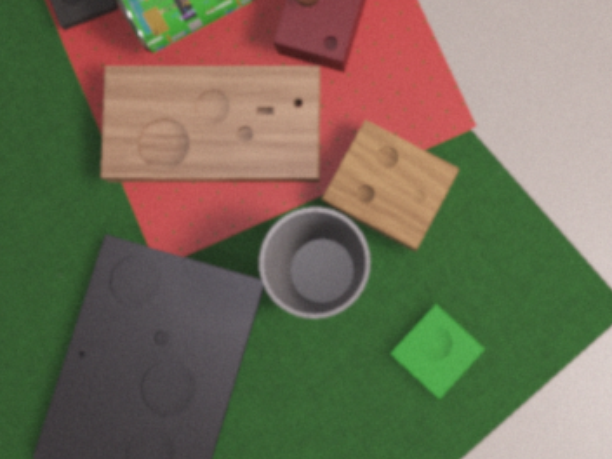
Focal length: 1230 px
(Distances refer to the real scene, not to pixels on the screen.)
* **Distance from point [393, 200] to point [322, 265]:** 0.091 m
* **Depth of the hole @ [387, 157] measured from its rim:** 0.008 m
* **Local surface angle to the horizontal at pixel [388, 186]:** 0 deg
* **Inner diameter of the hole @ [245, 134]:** 0.014 m
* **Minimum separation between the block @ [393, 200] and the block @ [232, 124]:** 0.013 m
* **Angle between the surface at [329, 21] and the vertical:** 90 deg
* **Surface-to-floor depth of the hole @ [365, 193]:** 0.011 m
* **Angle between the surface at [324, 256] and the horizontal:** 0 deg
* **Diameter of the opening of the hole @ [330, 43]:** 0.013 m
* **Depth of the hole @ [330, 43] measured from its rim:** 0.010 m
